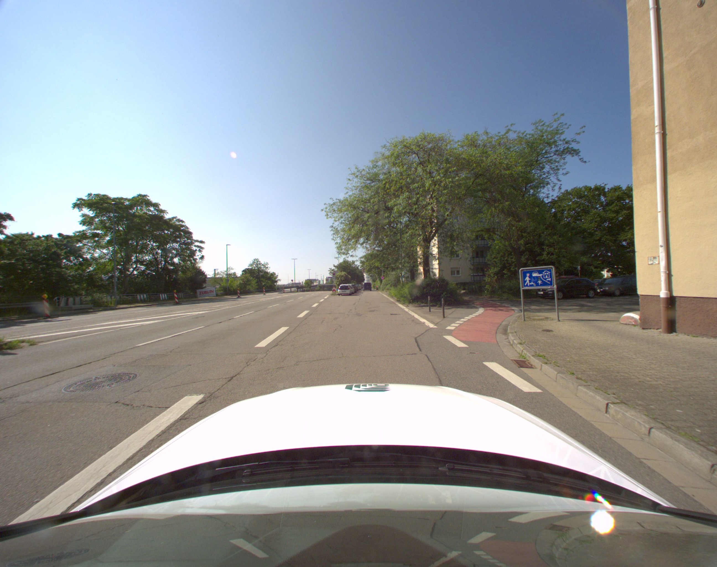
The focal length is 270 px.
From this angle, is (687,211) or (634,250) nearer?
(687,211)

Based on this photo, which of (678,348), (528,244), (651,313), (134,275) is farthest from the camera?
(134,275)

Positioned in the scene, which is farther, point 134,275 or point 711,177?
point 134,275

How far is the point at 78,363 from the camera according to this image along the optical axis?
521 cm

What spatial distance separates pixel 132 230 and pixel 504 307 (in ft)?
140

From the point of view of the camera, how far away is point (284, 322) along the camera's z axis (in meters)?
10.6

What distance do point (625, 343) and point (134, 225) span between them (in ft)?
136

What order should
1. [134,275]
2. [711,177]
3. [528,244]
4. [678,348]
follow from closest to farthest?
1. [678,348]
2. [711,177]
3. [528,244]
4. [134,275]

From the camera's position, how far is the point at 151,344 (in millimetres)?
6812

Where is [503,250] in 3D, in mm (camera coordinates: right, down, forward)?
(17939, -3891, 34290)

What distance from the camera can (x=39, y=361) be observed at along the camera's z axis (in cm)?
530

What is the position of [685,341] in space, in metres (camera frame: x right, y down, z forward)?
(6.38, 1.17, 5.32)

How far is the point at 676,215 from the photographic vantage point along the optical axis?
236 inches

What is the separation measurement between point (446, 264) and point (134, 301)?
4159 centimetres

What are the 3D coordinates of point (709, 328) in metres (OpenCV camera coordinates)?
(7.07, 0.93, 5.49)

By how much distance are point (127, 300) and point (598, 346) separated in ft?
130

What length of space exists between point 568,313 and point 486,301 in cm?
712

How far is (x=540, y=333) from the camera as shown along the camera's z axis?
23.3 ft

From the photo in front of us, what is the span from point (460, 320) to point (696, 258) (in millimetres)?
6085

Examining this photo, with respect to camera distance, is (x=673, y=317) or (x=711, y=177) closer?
(x=711, y=177)

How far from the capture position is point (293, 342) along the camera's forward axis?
22.7ft

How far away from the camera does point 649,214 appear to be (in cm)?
654

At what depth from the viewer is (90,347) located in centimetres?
669
